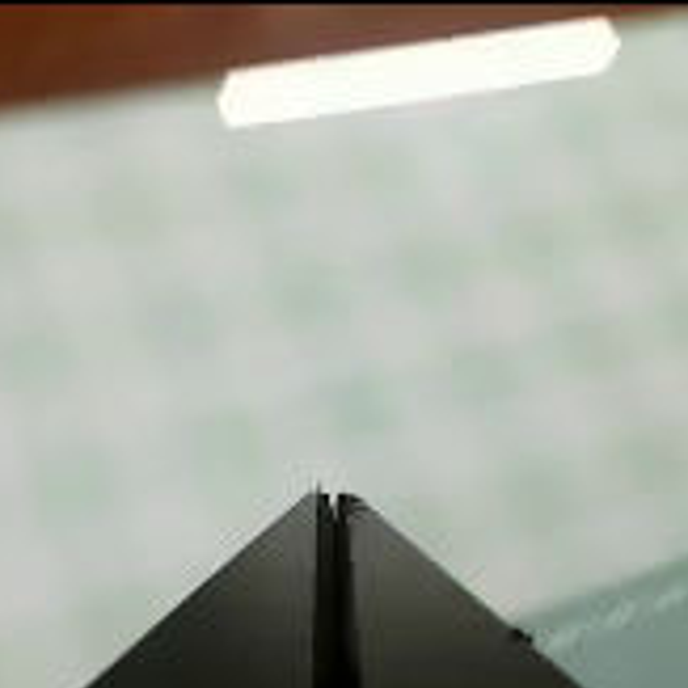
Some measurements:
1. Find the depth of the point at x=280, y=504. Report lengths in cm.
Roughly 52.9 cm.
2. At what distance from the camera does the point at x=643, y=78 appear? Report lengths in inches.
Roughly 28.4 in.
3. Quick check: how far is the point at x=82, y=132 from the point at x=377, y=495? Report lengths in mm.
Roughly 270 mm.
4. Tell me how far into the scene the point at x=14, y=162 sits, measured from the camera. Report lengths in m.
Roughly 0.574 m.
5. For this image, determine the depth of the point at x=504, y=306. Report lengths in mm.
Roughly 621 mm.
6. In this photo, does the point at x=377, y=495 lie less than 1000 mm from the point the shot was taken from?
Yes.
